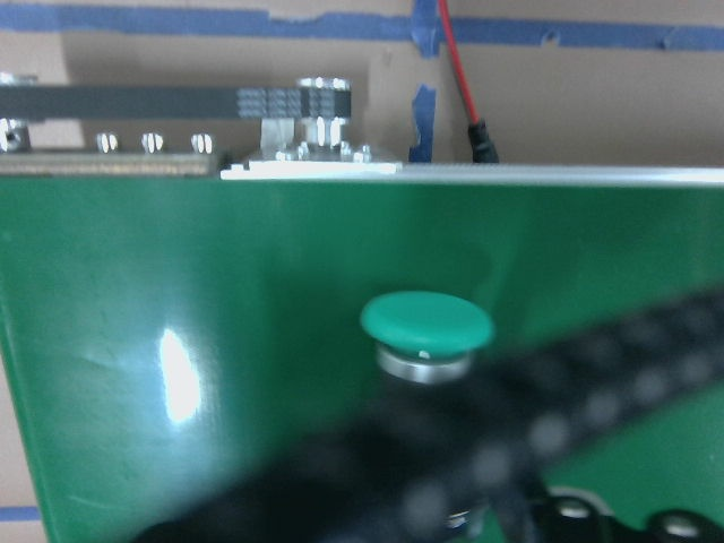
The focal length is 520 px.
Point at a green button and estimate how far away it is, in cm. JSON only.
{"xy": [438, 325], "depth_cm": 15.9}
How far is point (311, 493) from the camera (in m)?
0.115
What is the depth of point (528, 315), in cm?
18.1
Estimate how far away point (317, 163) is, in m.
0.164
